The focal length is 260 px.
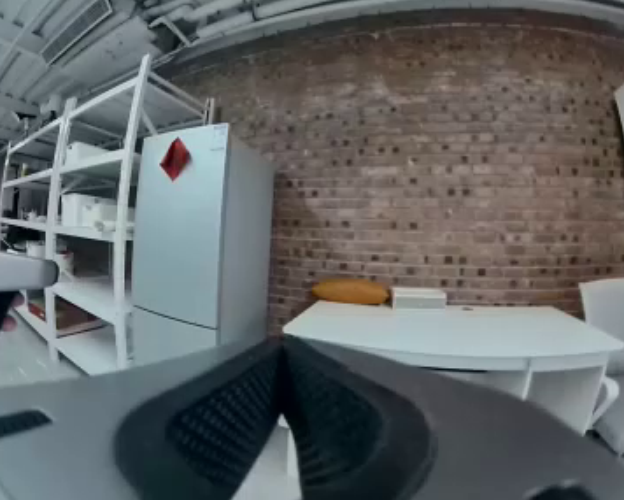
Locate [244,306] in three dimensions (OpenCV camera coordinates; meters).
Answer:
(-0.328, 0.282, 1.287)

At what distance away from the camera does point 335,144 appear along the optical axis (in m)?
1.49

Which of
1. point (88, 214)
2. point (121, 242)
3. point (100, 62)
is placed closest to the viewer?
point (121, 242)

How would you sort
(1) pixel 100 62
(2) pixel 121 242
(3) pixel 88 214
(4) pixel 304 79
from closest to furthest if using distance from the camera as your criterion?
1. (2) pixel 121 242
2. (3) pixel 88 214
3. (4) pixel 304 79
4. (1) pixel 100 62

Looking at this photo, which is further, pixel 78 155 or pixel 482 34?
pixel 78 155

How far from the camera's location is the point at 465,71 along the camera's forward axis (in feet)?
4.15

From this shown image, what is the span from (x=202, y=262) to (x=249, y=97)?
4.195 feet

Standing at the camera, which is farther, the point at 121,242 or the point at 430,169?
the point at 430,169

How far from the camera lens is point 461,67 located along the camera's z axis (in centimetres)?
126.8

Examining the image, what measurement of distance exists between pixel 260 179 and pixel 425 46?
1335mm

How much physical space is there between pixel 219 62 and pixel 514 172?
2.19m

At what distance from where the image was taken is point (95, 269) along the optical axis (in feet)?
6.83

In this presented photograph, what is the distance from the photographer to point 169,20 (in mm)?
1341

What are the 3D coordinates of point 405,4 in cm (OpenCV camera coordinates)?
(68.0, -160.2, 129.1)

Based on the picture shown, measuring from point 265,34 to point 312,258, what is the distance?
1.72 m

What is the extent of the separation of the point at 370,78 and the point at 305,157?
0.65 m

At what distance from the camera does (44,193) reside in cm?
230.9

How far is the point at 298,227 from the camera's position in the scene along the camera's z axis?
1572mm

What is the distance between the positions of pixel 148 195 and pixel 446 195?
5.008 feet

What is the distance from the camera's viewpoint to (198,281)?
41.06 inches

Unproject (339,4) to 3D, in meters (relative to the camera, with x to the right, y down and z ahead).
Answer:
(0.210, -1.526, 1.251)

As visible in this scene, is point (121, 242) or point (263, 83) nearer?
point (121, 242)

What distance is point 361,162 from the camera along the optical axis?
1456mm
